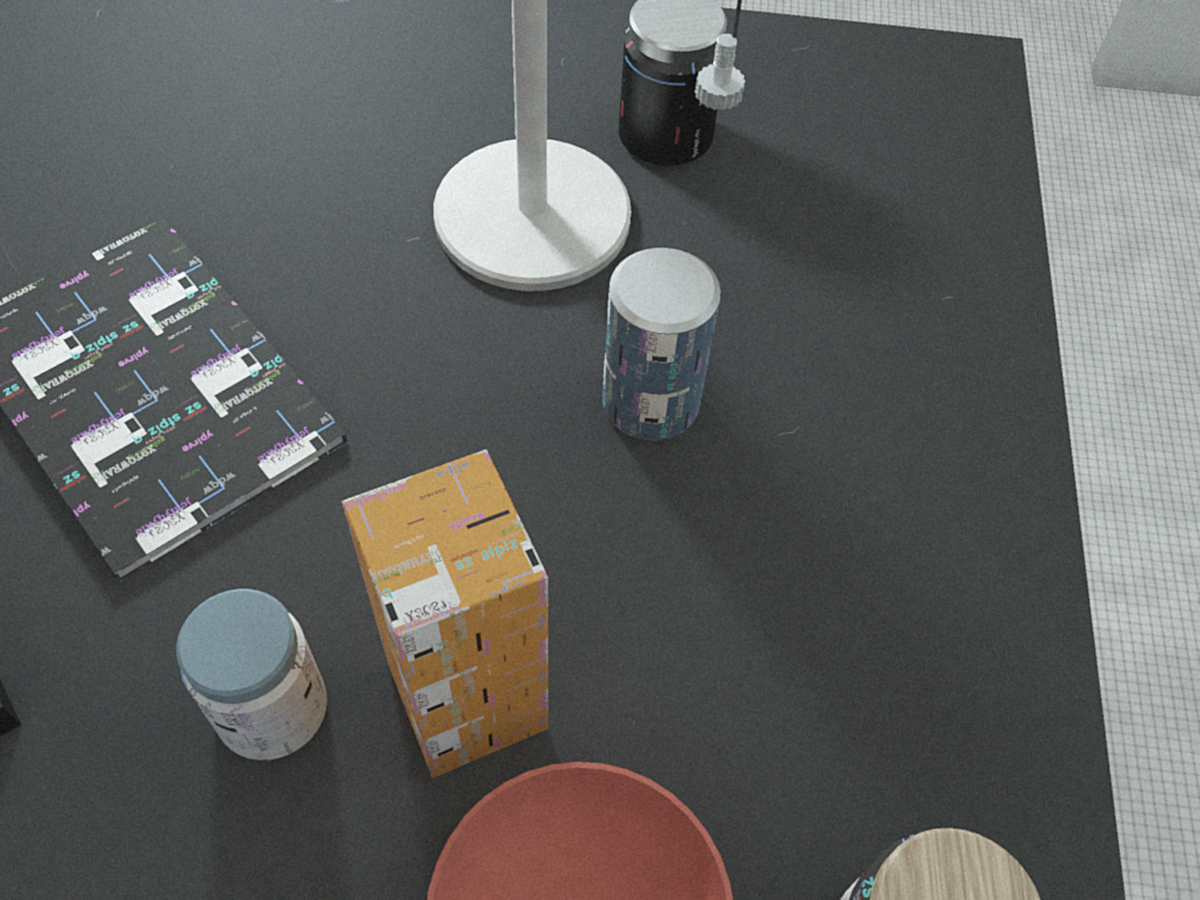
What's the depth to the jar at x=668, y=79?
(A) 339.7 centimeters (B) 85.6 centimeters (C) 214.5 centimeters (D) 135.5 centimeters
B
Of the can at x=658, y=342 and the box at x=457, y=608, which one is farther from the camera?
(A) the can (B) the box
A
How far away does the spot at pixel x=429, y=384 sit from the point where this was shot?
(A) 503.2 centimeters (B) 149.3 centimeters (C) 274.1 centimeters (D) 81.3 centimeters
D
With the spot at pixel x=133, y=313 as zero, what's the depth of the spot at pixel x=1152, y=574?
(A) 99.2 centimeters (B) 58.3 centimeters
A
I need to know which is nearer the camera, the spot at pixel x=154, y=361 or the spot at pixel x=613, y=716.
(A) the spot at pixel x=613, y=716 (B) the spot at pixel x=154, y=361
A
